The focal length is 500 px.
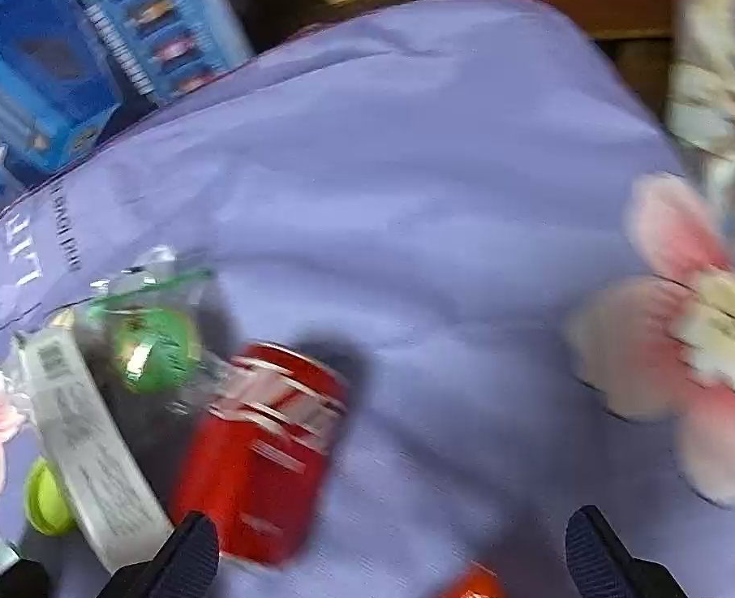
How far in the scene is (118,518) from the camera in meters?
0.169

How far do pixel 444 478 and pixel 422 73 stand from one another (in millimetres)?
267

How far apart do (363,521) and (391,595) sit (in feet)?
0.122

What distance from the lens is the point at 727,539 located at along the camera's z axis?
0.506ft

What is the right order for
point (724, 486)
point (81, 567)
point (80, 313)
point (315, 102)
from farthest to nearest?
point (315, 102) → point (80, 313) → point (81, 567) → point (724, 486)

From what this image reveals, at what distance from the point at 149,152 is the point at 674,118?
463mm

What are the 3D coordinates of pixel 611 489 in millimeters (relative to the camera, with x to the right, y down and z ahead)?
(106, 79, 185)

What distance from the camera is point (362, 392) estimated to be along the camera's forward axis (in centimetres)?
24.3

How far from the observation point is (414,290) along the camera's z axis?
0.853ft

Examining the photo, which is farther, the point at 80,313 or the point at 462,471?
the point at 80,313

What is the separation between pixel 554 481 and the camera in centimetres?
19.5

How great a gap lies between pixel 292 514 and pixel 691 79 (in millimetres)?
459

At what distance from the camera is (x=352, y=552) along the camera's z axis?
20.3cm

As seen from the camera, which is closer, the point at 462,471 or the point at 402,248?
the point at 462,471

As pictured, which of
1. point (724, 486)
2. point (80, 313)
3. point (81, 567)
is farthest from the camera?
point (80, 313)

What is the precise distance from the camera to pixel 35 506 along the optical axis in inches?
9.94

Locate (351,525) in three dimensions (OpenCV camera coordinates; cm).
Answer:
(-0.8, 10.2, 21.0)

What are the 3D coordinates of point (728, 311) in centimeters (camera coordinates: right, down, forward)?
(16.8, -0.1, 19.0)

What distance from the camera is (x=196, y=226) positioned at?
13.18 inches

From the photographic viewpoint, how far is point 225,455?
18.9 centimetres

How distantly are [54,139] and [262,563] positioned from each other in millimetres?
401

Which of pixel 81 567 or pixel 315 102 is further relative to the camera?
pixel 315 102

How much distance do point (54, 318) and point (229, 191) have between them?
15.2 centimetres
